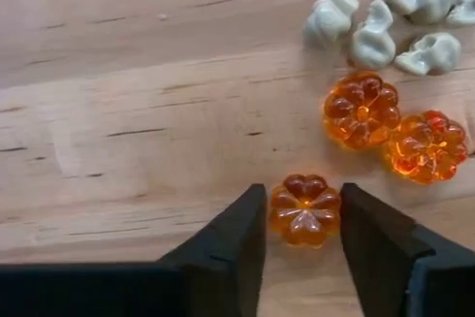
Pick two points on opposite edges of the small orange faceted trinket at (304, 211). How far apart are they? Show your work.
True size ~ 2.2 cm
Opposite edges: (303, 245), (306, 175)
Apparent size = sqrt((306 - 303)**2 + (245 - 175)**2) = 70 px
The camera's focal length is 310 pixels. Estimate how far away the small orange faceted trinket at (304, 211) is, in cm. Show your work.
Distance from the camera = focal length * true size / apparent size = 310 * 2.2 / 70 = 9.7 cm
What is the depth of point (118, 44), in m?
0.097
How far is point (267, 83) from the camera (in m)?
0.098
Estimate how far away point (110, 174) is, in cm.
10.5
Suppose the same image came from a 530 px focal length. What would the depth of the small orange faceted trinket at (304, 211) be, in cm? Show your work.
Distance from the camera = focal length * true size / apparent size = 530 * 2.2 / 70 = 16.7 cm
